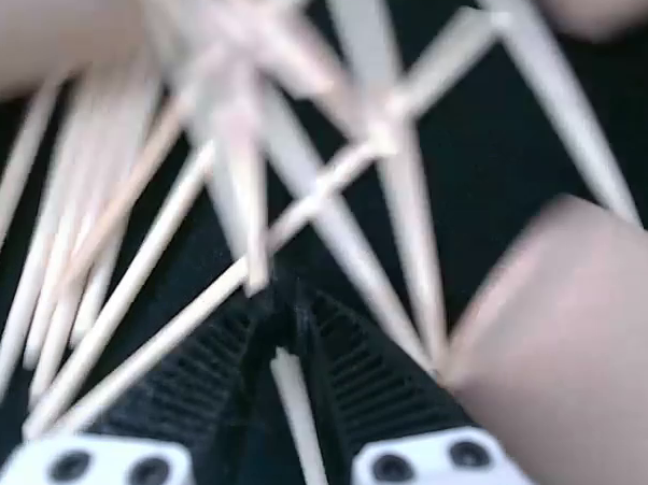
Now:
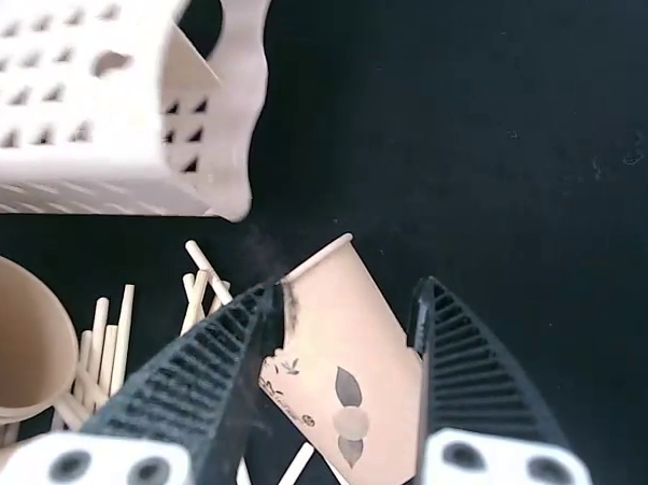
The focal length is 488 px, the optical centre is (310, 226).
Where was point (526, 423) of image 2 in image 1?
on the gripper
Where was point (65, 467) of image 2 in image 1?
on the gripper
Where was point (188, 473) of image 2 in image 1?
on the gripper
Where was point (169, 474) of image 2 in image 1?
on the gripper
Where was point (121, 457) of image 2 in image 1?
on the gripper
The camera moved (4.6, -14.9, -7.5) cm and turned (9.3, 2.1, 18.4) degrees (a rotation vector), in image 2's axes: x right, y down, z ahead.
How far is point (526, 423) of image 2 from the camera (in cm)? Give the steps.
Match in image 1: it moves with the camera, so can't triangulate
Depth ~ 8.6 cm
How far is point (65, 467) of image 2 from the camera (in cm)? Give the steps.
Match in image 1: it moves with the camera, so can't triangulate
Depth ~ 7.6 cm
